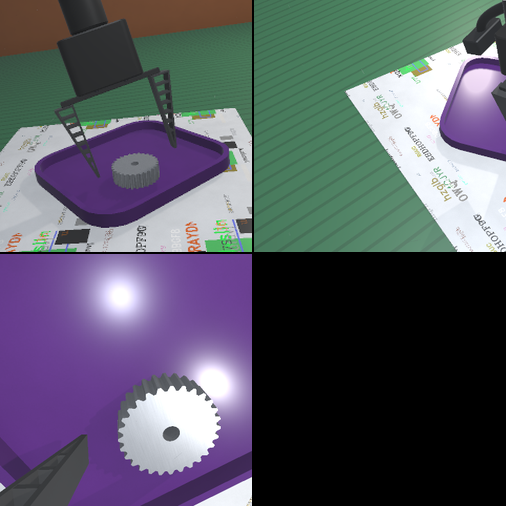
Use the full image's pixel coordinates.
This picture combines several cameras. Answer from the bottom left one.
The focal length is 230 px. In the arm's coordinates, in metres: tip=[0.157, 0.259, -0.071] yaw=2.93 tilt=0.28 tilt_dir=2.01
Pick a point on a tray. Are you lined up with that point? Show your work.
Tray: pixel (130, 318)
Going straight down, the gripper lands at: (173, 441)
Gap right in the image ≈ -0.019 m
Gap up in the image ≈ 0.063 m
Image right, in the arm's axes = (cos(yaw), sin(yaw)) = (cos(2.93), sin(2.93)) = (-0.978, 0.210)
Image up, in the arm's axes = (-sin(yaw), cos(yaw)) = (-0.210, -0.978)
Move = gap right × image right + gap up × image up = -0.019 × (-0.978, 0.210) + 0.063 × (-0.210, -0.978) = (0.005, -0.066) m
Target = tip + move = (0.157, 0.259) + (0.005, -0.066) = (0.162, 0.193) m
Length of the move = √(0.005² + (-0.066)²) = 0.066 m
Lined up (within 0.02 m)? 0.066 ≥ 0.02, so no
